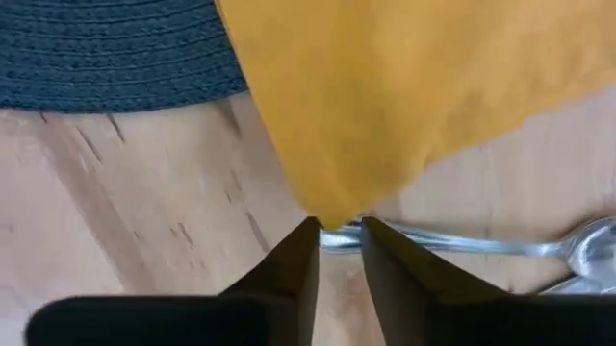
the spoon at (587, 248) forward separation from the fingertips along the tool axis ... 1.0 in.
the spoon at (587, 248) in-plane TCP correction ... 4.6 in to the right and 1.0 in down.
